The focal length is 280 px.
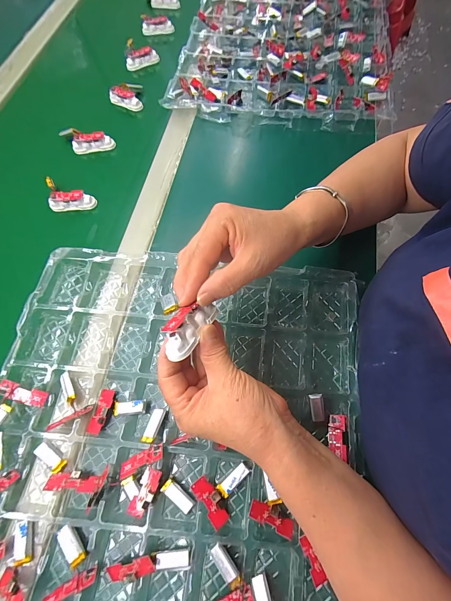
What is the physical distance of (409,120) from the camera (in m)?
1.533

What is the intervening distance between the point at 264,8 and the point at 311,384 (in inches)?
29.01

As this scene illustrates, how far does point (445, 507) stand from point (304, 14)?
82.1 centimetres

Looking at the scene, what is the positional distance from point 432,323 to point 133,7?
1.136 m

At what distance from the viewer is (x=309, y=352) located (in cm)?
30.1

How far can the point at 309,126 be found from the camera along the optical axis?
1.515 ft

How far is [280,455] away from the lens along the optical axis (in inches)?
7.92

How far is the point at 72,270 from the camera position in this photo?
0.375 metres

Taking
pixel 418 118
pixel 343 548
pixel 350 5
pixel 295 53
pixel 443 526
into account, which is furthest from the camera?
pixel 418 118

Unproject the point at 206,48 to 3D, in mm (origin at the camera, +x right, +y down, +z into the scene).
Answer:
(-28, -454, 540)

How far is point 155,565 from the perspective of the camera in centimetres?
24.6

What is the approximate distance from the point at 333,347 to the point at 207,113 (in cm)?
42.2

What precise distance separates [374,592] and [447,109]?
0.428 m

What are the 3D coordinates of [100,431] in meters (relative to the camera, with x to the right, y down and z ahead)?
(-0.124, 0.136, 0.302)

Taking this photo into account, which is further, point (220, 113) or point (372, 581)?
point (220, 113)

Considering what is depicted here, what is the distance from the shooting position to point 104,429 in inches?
11.99

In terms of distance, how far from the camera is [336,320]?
31.9cm

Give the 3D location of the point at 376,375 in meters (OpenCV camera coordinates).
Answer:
(0.138, 0.069, 0.238)

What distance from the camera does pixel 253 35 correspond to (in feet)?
1.854

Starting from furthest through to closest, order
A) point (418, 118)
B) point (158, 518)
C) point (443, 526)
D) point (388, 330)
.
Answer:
point (418, 118) → point (158, 518) → point (388, 330) → point (443, 526)

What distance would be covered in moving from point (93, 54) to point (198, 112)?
1.803 ft

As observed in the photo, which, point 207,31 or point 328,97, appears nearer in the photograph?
point 328,97
